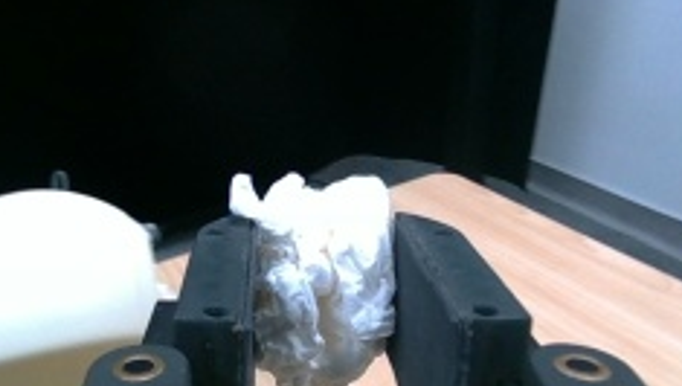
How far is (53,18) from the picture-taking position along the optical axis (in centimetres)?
107.3

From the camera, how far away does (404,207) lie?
26.50 inches

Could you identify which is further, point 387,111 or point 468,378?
point 387,111

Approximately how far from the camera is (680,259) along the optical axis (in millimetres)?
1604

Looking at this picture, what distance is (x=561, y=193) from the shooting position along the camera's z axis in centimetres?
186.2

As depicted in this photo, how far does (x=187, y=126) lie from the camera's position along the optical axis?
1.319 meters

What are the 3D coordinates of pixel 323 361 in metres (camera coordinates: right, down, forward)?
(-0.003, 0.027, 0.102)

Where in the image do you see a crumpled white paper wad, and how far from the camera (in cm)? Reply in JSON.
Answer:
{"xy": [317, 277], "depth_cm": 9.7}

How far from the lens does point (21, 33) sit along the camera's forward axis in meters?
1.044

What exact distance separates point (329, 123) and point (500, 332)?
4.973 ft

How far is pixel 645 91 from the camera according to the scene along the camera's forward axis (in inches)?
62.97

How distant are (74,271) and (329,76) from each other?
136.9 cm

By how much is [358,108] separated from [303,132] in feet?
0.539

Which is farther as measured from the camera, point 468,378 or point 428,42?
point 428,42

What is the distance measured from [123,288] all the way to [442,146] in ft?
5.197

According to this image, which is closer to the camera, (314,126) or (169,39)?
(169,39)

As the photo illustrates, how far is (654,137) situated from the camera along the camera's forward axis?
1619 millimetres

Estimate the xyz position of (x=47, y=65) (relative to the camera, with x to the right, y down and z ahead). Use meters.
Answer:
(-0.525, -0.230, 1.091)
